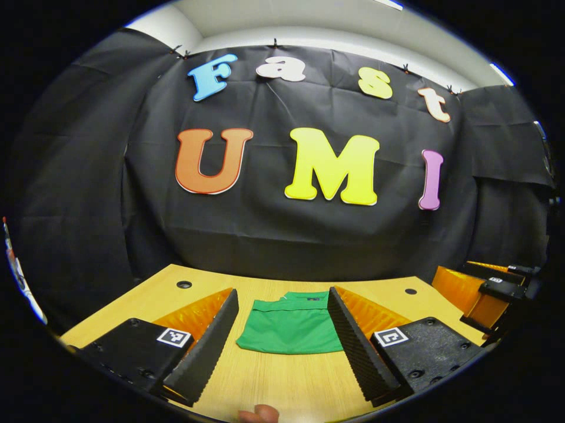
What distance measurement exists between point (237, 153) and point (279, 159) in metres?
0.16

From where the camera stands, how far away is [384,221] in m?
0.61

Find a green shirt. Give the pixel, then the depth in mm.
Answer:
(292, 329), 348 mm

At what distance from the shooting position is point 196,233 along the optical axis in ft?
2.09

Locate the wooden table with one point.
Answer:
(288, 382)

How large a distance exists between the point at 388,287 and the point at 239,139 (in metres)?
0.83

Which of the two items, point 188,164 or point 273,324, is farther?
point 188,164

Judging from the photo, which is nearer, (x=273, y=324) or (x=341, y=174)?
(x=273, y=324)

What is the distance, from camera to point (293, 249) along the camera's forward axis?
640mm

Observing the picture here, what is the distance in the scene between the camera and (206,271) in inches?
25.87

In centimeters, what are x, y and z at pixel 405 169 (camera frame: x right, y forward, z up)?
(47.7, 60.2, 18.8)

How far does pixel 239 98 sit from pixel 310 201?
574 millimetres

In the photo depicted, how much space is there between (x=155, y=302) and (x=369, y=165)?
0.86 m

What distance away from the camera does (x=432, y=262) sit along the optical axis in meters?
0.57

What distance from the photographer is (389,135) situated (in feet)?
2.06

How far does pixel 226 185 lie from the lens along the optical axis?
644 mm

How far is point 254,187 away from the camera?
2.122 feet

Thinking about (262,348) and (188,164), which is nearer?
(262,348)

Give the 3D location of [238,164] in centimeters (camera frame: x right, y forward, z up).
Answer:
(-16.0, 64.5, 19.1)
